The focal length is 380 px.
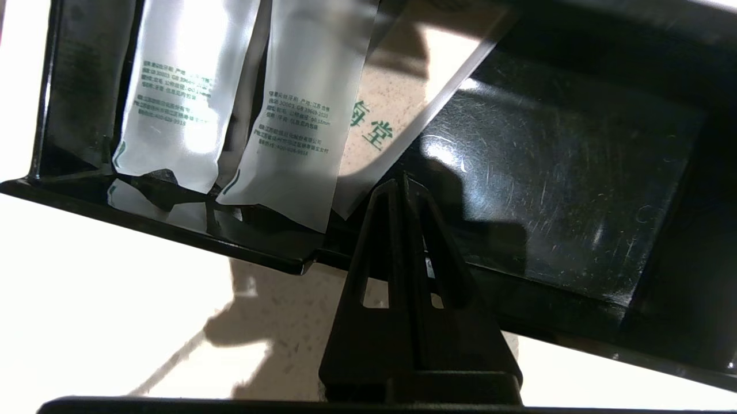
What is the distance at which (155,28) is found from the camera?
114mm

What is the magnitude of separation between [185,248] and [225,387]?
0.066 m

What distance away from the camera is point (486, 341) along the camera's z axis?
0.239 ft

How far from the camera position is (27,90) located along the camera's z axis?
0.151 meters

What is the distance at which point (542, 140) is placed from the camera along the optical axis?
0.133 metres

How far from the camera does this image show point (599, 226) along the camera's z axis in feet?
0.456

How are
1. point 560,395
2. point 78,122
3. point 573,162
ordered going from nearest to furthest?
point 78,122 < point 573,162 < point 560,395

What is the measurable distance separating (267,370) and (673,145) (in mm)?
181

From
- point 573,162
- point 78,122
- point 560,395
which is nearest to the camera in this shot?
point 78,122

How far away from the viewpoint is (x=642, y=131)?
0.131 m

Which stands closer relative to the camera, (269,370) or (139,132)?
(139,132)

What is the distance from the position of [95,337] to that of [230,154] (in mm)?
113

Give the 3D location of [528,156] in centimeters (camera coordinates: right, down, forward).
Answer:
(5.8, -2.0, 13.6)

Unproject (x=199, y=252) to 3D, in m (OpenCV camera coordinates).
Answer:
(-0.071, 0.017, 0.157)

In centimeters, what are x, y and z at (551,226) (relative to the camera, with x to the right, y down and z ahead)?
(6.8, 0.6, 14.0)

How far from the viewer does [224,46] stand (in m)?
0.117

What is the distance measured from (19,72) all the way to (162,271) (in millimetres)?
97

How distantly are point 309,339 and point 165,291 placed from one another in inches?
2.55

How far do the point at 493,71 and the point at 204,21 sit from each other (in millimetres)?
95

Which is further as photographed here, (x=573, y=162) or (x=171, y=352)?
(x=171, y=352)

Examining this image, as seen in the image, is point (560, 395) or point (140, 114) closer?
point (140, 114)

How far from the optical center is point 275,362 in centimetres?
16.5

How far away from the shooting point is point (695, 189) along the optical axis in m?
0.133
